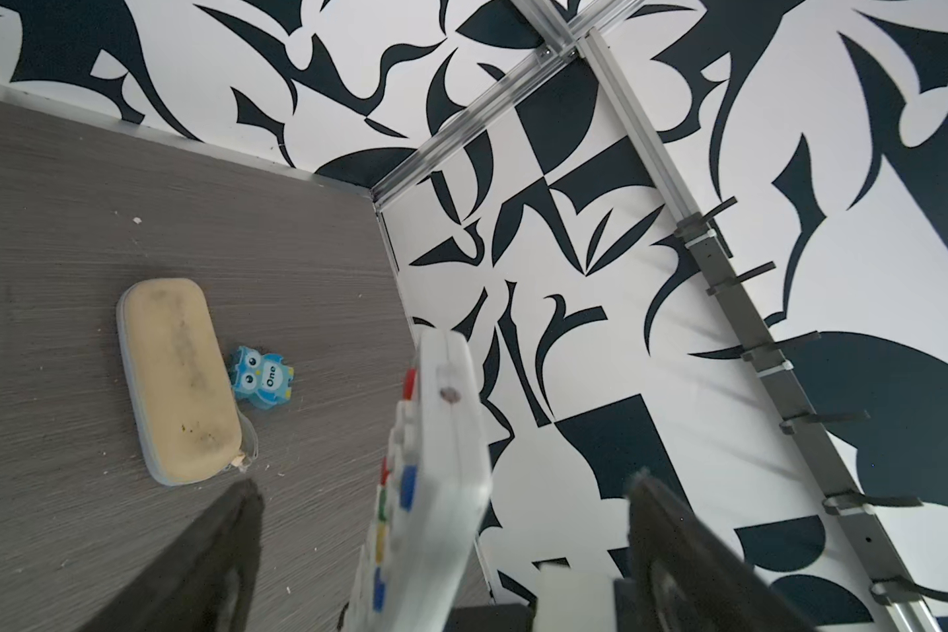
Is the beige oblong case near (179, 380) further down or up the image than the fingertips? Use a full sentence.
In the image, the beige oblong case near (179, 380) appears further up.

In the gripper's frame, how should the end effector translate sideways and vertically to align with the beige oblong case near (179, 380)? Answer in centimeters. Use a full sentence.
The alignment correction needed for the beige oblong case near (179, 380) in the gripper frame is 23.2 cm to the left and 18.5 cm down.

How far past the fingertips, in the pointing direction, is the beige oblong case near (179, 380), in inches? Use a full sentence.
For the fingertips to be even with the beige oblong case near (179, 380), the arm must advance 9.9 in.

